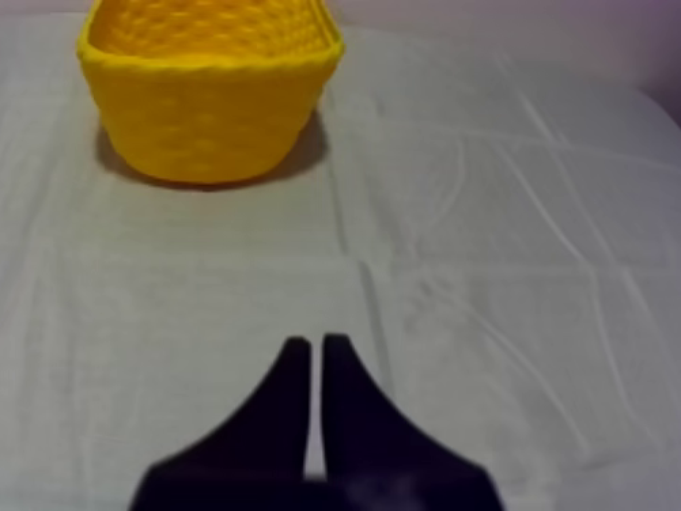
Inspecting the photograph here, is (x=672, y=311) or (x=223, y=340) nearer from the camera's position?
(x=223, y=340)

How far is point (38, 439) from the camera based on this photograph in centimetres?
22.8

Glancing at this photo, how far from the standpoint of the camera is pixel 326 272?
1.128ft

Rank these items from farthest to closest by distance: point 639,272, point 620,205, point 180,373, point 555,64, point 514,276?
1. point 555,64
2. point 620,205
3. point 639,272
4. point 514,276
5. point 180,373

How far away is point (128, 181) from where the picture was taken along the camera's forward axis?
363 mm

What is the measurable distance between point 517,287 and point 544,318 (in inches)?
1.21

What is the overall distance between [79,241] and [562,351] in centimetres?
33.3

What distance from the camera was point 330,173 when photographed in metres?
0.411

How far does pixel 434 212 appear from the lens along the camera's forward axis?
40.4cm

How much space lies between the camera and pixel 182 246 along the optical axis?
0.333 meters

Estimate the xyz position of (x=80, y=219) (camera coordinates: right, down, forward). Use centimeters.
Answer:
(-17.8, -2.5, 33.1)

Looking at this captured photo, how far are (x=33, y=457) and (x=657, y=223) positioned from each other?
558 mm

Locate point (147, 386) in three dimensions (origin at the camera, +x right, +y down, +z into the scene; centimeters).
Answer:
(-10.3, 7.0, 26.4)

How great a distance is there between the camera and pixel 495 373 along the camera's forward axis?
1.032 ft

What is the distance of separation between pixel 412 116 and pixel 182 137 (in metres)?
0.244

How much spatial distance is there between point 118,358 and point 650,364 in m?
0.365

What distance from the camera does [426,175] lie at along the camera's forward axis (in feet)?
1.421

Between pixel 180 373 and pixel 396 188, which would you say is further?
pixel 396 188

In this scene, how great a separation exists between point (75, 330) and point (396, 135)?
1.038ft

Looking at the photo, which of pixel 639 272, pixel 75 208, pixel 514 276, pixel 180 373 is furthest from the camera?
pixel 639 272

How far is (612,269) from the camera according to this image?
405 millimetres

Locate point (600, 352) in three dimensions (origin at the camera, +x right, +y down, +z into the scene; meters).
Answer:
(0.186, 0.069, 0.342)

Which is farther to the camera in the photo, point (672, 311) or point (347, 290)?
point (672, 311)
